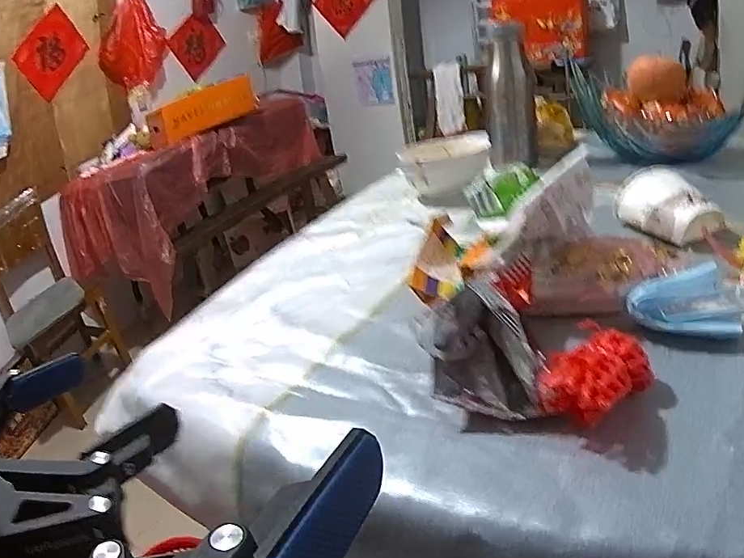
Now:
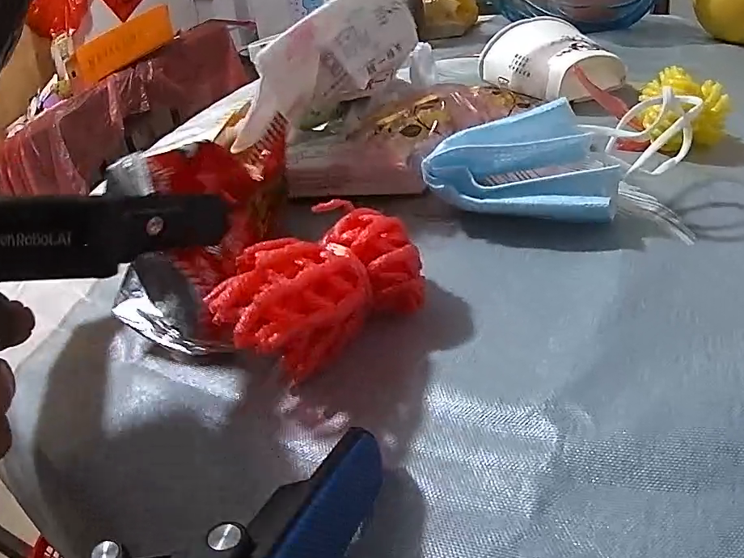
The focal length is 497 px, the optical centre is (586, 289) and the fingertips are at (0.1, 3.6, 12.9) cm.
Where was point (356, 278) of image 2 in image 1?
[625, 370]
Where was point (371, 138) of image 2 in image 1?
[585, 277]
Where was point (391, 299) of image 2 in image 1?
[632, 382]
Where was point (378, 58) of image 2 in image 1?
[572, 211]
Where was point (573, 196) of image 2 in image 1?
[720, 324]
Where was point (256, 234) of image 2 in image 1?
[526, 336]
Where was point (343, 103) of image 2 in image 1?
[537, 238]
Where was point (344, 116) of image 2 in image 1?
[538, 248]
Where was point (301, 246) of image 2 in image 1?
[595, 351]
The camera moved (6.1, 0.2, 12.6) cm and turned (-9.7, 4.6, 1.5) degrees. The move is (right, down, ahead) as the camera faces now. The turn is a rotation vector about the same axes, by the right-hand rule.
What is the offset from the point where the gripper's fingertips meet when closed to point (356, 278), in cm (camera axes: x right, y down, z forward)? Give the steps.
In image 1: (625, 370)
Lens distortion: too large to triangulate
Depth ≈ 12.2 cm
Right of the camera ≈ -6.1 cm
Down from the camera ≈ -0.3 cm
From the fingertips = (right, down, depth) − fingertips = (-6.1, -0.3, 12.2) − (0.1, 3.6, 12.9) = (-6.2, -3.9, -0.7) cm
Is that point where the fingertips would close? no
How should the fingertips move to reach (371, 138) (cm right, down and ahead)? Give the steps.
In image 1: (585, 277)
Lens distortion: too large to triangulate
Depth ≈ 18.6 cm
Right of the camera ≈ -8.9 cm
Down from the camera ≈ -6.3 cm
From the fingertips = (right, down, depth) − fingertips = (-8.9, -6.3, 18.6) − (0.1, 3.6, 12.9) = (-9.0, -9.9, 5.7) cm
Is that point where the fingertips would close? no
